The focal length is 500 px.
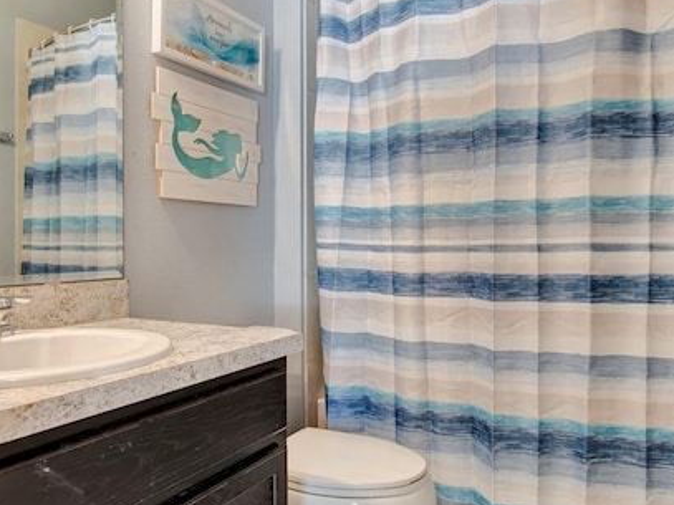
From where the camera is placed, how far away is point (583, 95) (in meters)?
1.36

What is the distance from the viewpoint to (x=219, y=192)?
1.56 m

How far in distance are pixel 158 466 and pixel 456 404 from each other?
1084mm

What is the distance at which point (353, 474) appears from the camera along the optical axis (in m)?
1.28

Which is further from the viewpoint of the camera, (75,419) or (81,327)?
(81,327)

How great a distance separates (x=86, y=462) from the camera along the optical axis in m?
0.65

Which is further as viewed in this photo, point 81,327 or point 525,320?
point 525,320

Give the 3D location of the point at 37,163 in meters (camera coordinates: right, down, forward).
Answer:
(-0.65, -0.20, 1.14)

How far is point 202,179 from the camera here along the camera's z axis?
59.1 inches

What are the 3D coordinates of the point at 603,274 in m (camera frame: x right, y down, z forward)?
(0.75, 0.06, 1.36)

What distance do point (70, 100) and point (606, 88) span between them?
1373 millimetres

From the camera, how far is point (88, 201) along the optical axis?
4.04 ft

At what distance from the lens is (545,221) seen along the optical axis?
142cm

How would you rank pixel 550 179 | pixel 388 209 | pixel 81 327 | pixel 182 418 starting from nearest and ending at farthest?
pixel 182 418, pixel 81 327, pixel 550 179, pixel 388 209

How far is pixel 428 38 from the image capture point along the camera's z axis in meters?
1.59

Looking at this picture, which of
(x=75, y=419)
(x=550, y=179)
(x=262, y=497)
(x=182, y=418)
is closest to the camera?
(x=75, y=419)

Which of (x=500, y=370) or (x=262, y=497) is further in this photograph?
(x=500, y=370)

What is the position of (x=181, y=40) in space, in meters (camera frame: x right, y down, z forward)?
(-0.43, -0.59, 1.42)

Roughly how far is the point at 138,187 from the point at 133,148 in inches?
4.1

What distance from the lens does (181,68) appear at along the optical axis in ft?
4.77

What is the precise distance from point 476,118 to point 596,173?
39 centimetres

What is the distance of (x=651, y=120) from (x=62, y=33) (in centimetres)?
149

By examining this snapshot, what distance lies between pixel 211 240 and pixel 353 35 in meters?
0.87
